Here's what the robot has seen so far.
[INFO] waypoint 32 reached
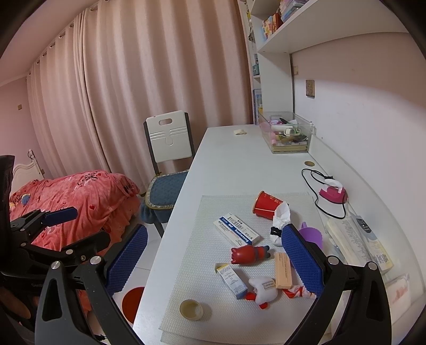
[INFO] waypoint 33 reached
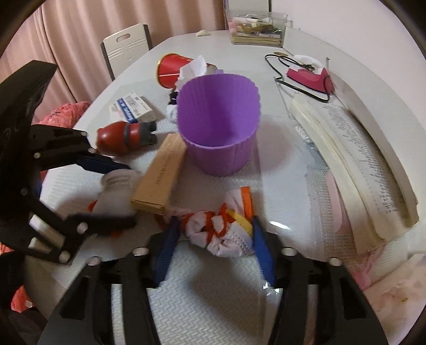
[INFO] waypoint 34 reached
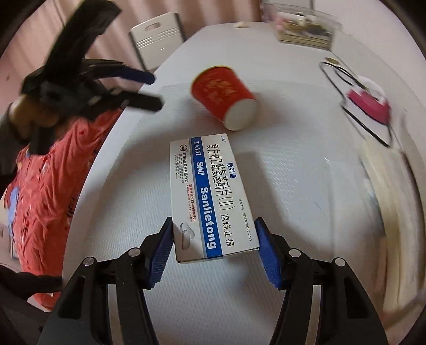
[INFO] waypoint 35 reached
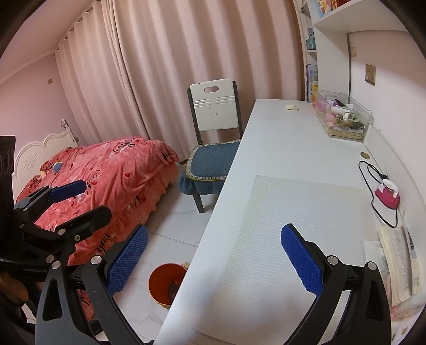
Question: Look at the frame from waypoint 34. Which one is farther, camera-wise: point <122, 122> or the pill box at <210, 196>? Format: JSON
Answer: {"answer": "point <122, 122>"}

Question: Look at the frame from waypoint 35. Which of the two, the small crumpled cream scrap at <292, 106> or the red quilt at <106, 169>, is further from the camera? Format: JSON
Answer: {"answer": "red quilt"}

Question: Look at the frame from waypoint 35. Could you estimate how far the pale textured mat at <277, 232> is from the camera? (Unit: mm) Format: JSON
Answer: {"answer_mm": 316}

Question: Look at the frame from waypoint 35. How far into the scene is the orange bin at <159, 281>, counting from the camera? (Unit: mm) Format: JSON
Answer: {"answer_mm": 684}

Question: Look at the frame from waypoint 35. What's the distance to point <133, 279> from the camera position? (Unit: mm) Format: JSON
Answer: {"answer_mm": 921}

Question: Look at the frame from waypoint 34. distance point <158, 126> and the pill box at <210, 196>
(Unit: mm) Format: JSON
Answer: {"answer_mm": 180}

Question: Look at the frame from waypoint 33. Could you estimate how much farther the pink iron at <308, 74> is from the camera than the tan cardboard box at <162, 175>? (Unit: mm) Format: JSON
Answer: {"answer_mm": 93}

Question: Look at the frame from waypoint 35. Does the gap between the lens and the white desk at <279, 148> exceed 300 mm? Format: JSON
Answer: {"answer": true}

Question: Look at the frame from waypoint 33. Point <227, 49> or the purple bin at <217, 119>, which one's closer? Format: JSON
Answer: {"answer": "purple bin at <217, 119>"}

